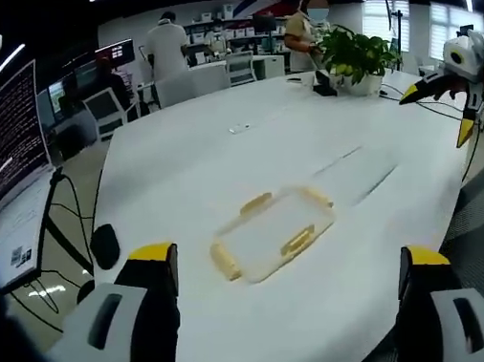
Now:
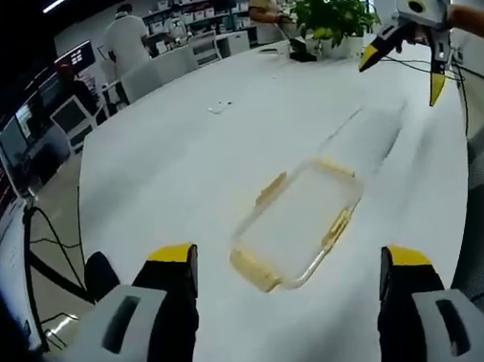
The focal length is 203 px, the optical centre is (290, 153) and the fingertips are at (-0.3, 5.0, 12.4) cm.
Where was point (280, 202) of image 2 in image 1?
[261, 216]
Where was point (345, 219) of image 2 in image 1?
[308, 238]
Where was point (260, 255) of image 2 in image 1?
[230, 251]
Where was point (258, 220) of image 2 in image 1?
[242, 226]
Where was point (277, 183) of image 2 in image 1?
[262, 200]
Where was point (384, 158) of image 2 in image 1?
[364, 195]
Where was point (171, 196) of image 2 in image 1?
[178, 196]
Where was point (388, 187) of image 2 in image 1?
[360, 221]
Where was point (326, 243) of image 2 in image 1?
[285, 253]
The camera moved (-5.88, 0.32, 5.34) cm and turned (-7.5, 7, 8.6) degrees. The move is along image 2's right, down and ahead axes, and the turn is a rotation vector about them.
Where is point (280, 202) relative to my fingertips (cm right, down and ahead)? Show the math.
Match in image 1: (261, 216)
Lens distortion: small
With the camera's turn undone = (261, 216) rotated by (7.5, -7, -8.6) degrees = (244, 194)
Shift in x = 244 − 280 = -36 px
Pixels from centre = 244 − 290 = -46 px
Depth = (focal length × move right − pixels from centre × move ahead) ÷ shift = (203 × (-5.88) − (-46) × 5.34) ÷ (-36) = (-1193.64 − (-245.64)) ÷ (-36) = -948 ÷ (-36) = 26.3 cm
Right of the camera ≈ -1.3 cm
Down from the camera ≈ 6.5 cm
Offset = (right, down, depth) − fingertips = (-1.3, 6.5, 26.3) − (-0.3, 5.0, 12.4) = (-1.0, 1.5, 13.9) cm
Would the fingertips close on that exact spot? no
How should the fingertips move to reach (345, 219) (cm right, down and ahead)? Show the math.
Match in image 1: (308, 238)
Lens distortion: small
With the camera's turn undone = (308, 238) rotated by (7.5, -7, -8.6) degrees = (293, 206)
Shift in x = 293 − 345 = -52 px
Pixels from centre = 293 − 290 = 3 px
Depth = (focal length × move right − pixels from centre × move ahead) ÷ shift = (203 × (-5.88) − 3 × 5.34) ÷ (-52) = (-1193.64 − 16.02) ÷ (-52) = -1209.66 ÷ (-52) = 23.3 cm
Right of the camera ≈ 6.8 cm
Down from the camera ≈ 8.1 cm
Offset = (right, down, depth) − fingertips = (6.8, 8.1, 23.3) − (-0.3, 5.0, 12.4) = (7.1, 3.1, 10.9) cm
Would the fingertips close on that exact spot? no
